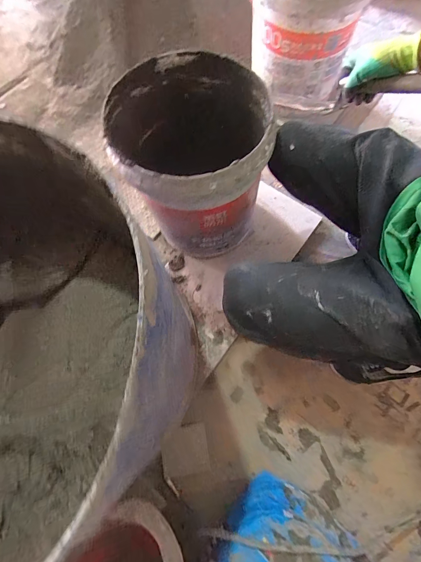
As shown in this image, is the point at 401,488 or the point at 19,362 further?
the point at 401,488

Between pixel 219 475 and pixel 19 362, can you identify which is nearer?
pixel 19 362

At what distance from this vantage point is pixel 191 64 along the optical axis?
1.813 ft

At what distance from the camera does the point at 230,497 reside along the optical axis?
65.3cm

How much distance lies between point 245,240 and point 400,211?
0.408 meters

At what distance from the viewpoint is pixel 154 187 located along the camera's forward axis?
48.9cm

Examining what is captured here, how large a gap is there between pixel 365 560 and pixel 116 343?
0.573 metres

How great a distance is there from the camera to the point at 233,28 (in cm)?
96.9

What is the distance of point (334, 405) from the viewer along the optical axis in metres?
0.689

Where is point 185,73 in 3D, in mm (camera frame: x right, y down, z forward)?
(-47, -411, 567)

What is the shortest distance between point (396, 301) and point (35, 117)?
1.137 metres

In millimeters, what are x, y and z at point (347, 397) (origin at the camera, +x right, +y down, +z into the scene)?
(316, 262, 689)

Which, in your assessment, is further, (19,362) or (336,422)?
(336,422)

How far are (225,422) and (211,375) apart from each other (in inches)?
4.07

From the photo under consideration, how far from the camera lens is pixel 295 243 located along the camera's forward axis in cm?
79.7

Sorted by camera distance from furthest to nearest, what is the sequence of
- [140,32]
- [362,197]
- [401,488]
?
[140,32]
[401,488]
[362,197]

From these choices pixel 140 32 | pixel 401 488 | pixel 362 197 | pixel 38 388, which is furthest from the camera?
pixel 140 32

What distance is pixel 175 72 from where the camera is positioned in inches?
22.18

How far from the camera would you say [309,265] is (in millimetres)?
503

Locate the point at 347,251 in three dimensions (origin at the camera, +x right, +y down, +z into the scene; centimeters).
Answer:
(37.2, -8.1, 78.2)

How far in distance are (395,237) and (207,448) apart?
0.564 metres

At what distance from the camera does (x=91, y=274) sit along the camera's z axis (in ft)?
2.005

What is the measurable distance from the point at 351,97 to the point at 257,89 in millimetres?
196
